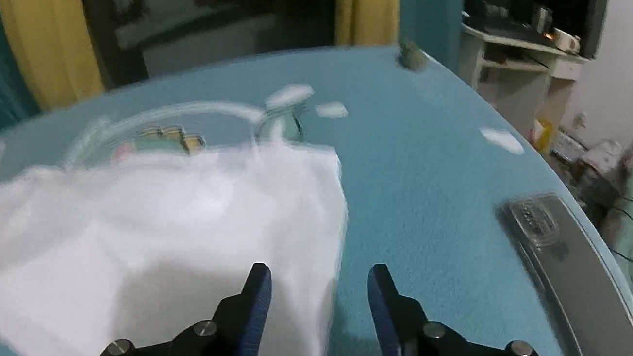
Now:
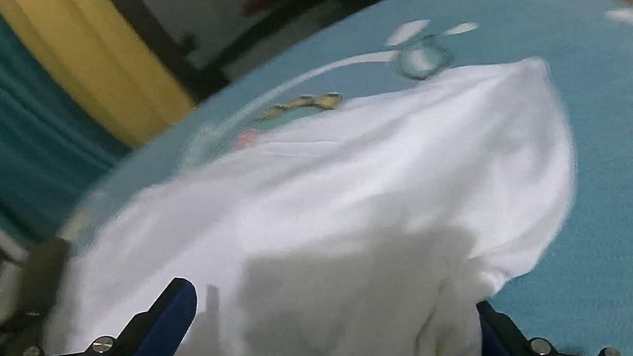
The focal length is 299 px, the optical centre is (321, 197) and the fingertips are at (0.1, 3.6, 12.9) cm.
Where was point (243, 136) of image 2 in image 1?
[123, 147]
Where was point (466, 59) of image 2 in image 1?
[312, 143]
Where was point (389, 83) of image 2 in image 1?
[241, 144]
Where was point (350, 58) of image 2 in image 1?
[232, 103]
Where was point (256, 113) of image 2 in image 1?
[142, 127]
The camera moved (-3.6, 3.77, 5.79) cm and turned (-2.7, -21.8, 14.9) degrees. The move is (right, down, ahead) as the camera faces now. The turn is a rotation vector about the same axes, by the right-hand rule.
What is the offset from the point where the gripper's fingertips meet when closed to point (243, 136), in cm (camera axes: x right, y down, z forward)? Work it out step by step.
In image 1: (123, 147)
Lens distortion: too large to triangulate
Depth ≈ 31.6 cm
Right of the camera ≈ -8.5 cm
Down from the camera ≈ -6.6 cm
From the fingertips = (right, down, depth) − fingertips = (-8.5, -6.6, 31.6) − (0.1, 3.6, 12.9) = (-8.6, -10.2, 18.7) cm
Between the fingers? no
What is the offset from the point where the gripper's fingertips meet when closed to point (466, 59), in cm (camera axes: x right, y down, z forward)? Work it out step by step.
In image 1: (312, 143)
Lens distortion: too large to triangulate
Depth ≈ 19.6 cm
Right of the camera ≈ 11.4 cm
Down from the camera ≈ -10.8 cm
From the fingertips = (right, down, depth) − fingertips = (11.4, -10.8, 19.6) − (0.1, 3.6, 12.9) = (11.3, -14.4, 6.7) cm
Between the fingers? no
